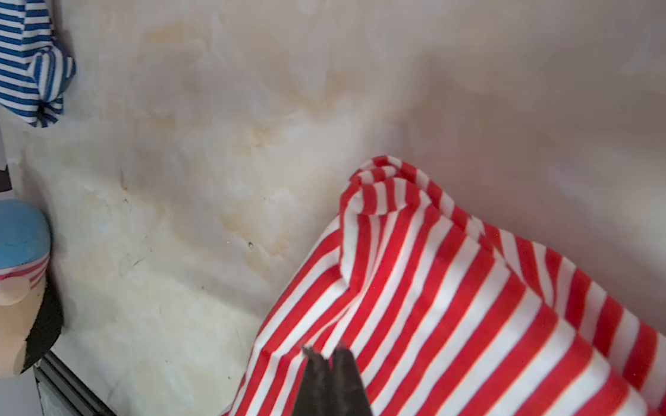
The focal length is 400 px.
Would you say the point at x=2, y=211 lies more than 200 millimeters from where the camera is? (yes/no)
Yes.

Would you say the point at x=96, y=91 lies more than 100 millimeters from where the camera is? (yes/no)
Yes.

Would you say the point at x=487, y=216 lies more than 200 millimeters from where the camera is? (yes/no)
No.

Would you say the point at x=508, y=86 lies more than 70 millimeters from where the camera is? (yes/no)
Yes.

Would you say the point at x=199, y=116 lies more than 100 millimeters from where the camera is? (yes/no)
Yes.

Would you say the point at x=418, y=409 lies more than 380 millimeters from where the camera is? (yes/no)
No.

